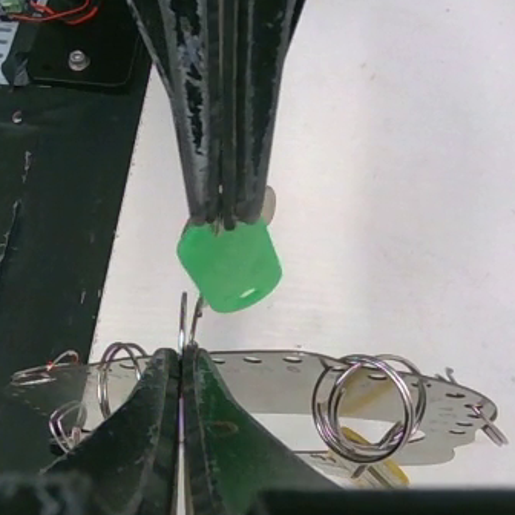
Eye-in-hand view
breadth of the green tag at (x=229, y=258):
2 cm
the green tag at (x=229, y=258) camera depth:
14 cm
